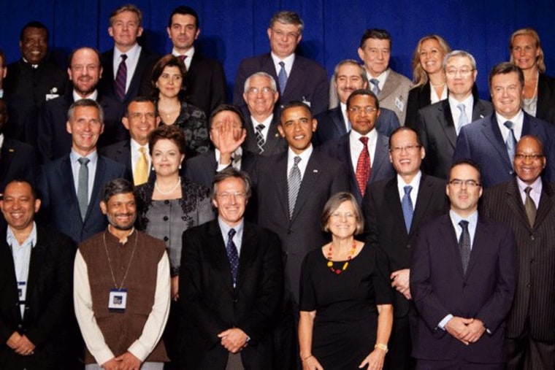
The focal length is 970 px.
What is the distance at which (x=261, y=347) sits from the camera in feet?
16.8

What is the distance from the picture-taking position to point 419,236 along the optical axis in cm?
529

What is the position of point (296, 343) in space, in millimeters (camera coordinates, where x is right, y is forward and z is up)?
(114, 5711, -933)

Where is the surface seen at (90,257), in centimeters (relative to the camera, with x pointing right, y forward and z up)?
(-100, 521, -39)

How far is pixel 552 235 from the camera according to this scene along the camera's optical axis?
17.6 ft

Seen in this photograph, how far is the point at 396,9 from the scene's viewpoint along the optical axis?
8.41 m

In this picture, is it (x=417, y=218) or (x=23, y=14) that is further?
(x=23, y=14)

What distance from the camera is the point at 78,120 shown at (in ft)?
19.5

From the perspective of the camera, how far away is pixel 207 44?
27.7 ft

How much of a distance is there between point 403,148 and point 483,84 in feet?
9.83

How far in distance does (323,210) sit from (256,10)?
137 inches

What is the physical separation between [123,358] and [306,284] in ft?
3.43

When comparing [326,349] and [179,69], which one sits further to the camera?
[179,69]

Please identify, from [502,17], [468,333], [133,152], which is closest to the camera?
[468,333]

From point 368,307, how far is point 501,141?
143 centimetres

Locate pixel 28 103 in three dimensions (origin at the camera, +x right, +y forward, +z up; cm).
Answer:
(-174, 678, 57)

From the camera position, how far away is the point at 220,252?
17.1 ft

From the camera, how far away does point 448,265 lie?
519cm

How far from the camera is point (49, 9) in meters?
8.55

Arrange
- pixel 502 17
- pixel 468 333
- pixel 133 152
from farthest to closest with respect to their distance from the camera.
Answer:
pixel 502 17
pixel 133 152
pixel 468 333

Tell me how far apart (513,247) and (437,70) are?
6.83 feet

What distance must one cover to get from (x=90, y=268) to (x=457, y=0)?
181 inches
